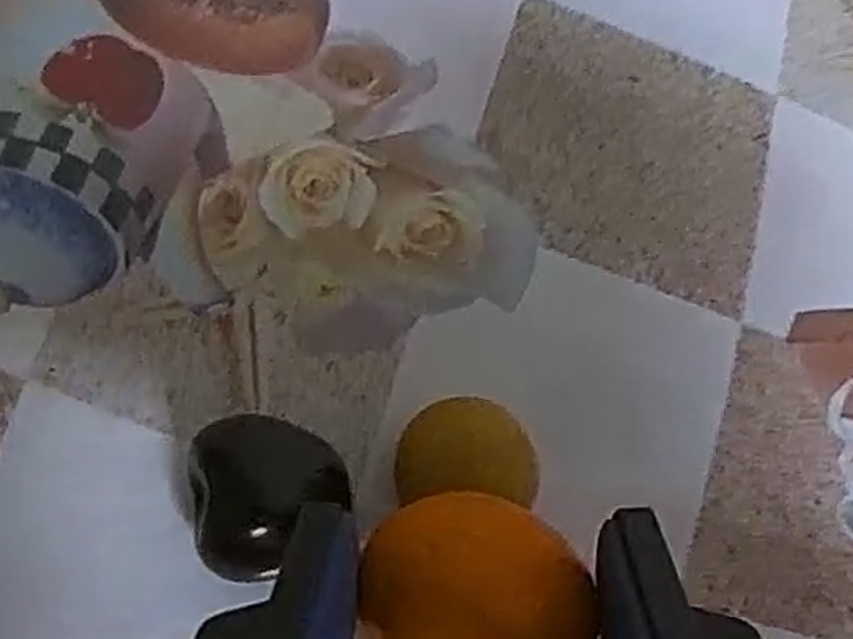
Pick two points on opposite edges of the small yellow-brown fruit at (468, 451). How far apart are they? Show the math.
Actual size ~ 2.5 cm
Edges: (395, 451), (535, 451)
Size in pixels = 535 - 395 = 140 px
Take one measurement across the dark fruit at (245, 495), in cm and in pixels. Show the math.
Actual size ~ 2.7 cm
Edges: (194, 537), (318, 437)
Size in pixels = sqrt((318 - 194)**2 + (537 - 437)**2) = 159 px
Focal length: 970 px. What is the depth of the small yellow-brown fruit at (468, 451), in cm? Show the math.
Depth = focal length * actual size / size in pixels = 970 * 2.5 / 140 = 17.3 cm
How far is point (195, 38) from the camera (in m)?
0.195
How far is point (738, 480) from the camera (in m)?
0.190
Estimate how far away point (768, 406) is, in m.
0.196
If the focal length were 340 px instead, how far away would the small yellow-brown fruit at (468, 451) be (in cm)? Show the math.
Depth = focal length * actual size / size in pixels = 340 * 2.5 / 140 = 6.1 cm
